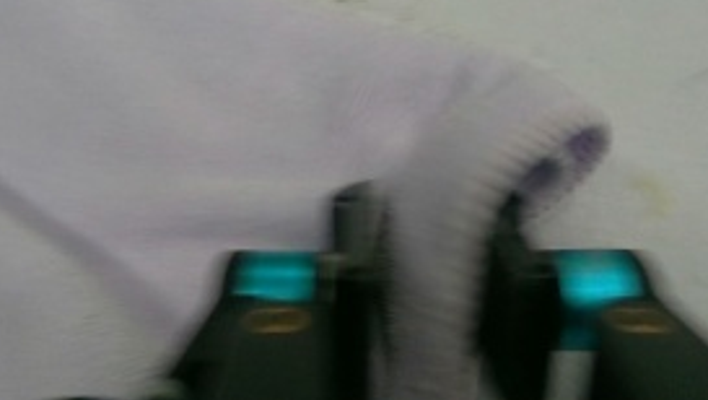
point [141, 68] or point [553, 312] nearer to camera Point [553, 312].
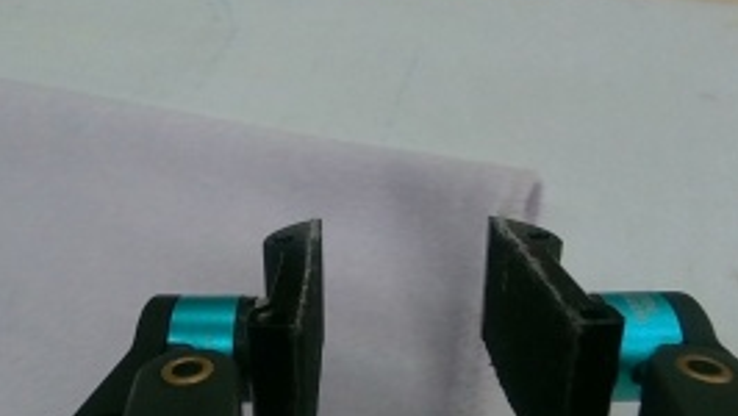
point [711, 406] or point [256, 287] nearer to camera Point [711, 406].
